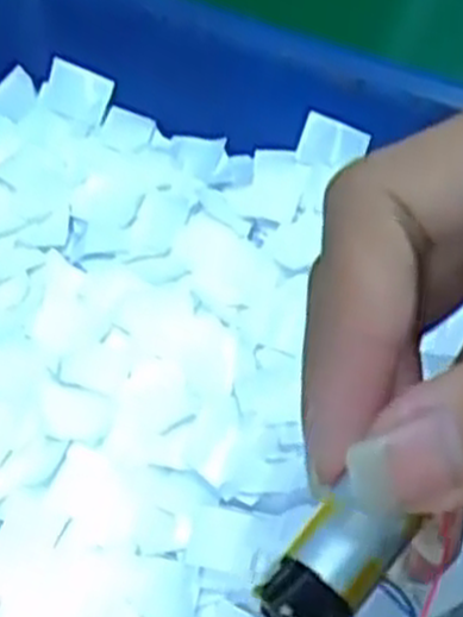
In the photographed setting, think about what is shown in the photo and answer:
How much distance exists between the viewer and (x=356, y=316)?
0.151 meters

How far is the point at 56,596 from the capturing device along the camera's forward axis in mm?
234

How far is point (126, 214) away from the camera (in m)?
0.298

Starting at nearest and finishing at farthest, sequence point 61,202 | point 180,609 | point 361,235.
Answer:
point 361,235 < point 180,609 < point 61,202

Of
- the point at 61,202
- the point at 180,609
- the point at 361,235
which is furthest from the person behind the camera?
the point at 61,202

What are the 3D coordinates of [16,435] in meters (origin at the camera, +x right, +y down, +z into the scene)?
(-0.055, 0.033, 0.248)

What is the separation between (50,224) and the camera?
0.975 feet

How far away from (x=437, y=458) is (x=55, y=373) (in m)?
0.139

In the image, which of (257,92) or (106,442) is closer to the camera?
(106,442)

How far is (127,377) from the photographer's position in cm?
25.4

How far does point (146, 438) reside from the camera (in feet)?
0.805

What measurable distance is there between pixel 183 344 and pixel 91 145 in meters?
0.086

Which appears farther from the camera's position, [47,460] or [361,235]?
[47,460]

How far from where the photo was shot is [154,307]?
26.6 cm

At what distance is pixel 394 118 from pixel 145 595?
0.521 feet

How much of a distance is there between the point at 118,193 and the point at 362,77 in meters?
0.081

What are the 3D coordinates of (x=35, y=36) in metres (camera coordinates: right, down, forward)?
(-0.061, -0.084, 0.323)

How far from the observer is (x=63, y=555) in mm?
237

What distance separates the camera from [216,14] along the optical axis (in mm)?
309

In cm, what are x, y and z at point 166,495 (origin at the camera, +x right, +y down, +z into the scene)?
(-1.7, 4.7, 24.0)

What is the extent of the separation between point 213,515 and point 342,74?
14.0 centimetres

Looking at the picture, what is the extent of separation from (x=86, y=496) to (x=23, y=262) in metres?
0.080

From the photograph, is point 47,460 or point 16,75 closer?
point 47,460
